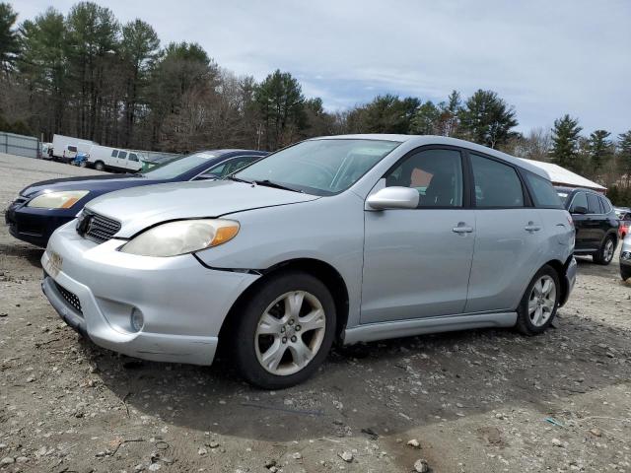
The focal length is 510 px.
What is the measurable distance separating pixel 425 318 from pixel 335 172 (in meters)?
1.26

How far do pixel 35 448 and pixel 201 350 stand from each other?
2.80 ft

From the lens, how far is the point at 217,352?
10.0 ft

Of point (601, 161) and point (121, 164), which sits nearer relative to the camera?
point (121, 164)

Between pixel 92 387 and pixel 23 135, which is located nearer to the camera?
pixel 92 387

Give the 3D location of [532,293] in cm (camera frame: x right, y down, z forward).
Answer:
(205, 53, 483)

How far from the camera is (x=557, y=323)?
5.67m

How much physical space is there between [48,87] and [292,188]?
6580cm

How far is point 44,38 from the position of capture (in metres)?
56.7

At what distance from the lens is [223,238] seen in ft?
9.10

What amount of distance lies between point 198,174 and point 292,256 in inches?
147

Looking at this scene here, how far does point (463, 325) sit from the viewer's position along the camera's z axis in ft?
13.6

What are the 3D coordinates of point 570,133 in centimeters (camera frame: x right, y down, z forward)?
(3473, -1404, 6981)

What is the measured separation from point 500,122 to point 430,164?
68261mm

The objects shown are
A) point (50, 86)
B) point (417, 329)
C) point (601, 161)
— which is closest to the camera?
point (417, 329)

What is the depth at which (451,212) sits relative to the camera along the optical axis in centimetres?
390

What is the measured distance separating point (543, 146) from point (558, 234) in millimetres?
78224

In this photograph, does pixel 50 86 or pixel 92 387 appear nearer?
pixel 92 387

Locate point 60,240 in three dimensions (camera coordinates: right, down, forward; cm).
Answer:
(-162, 3, 326)

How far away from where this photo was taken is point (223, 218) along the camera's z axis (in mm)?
2855

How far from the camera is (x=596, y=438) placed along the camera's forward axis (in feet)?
10.2

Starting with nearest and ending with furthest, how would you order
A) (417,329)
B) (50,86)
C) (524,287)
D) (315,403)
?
(315,403) < (417,329) < (524,287) < (50,86)

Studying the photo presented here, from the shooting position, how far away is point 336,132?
60281 millimetres
